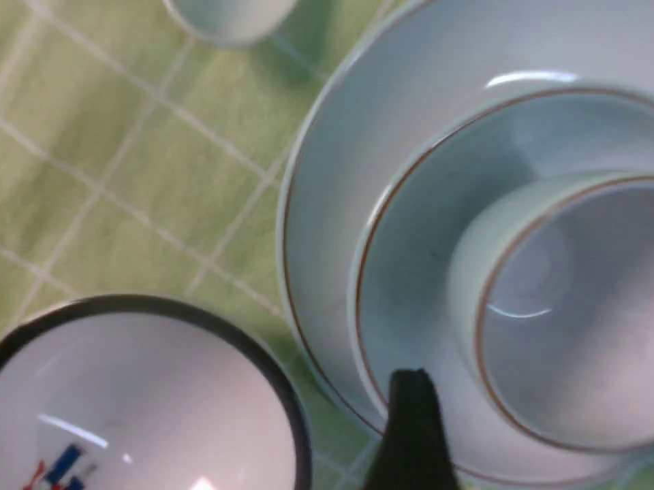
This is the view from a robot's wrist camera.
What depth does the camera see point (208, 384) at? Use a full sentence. In camera coordinates, point (208, 384) has a depth of 200 mm.
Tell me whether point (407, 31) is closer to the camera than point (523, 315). Yes.
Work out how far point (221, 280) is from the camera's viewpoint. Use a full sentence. The z-distance from the camera to point (221, 280) is 223 mm.
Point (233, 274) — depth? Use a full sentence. The z-distance from the camera to point (233, 274) is 222 mm.
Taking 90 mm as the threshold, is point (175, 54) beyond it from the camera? Yes.
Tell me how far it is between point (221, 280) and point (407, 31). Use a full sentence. Point (221, 280) and point (407, 31) are 105 mm apart.
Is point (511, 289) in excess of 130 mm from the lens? Yes.
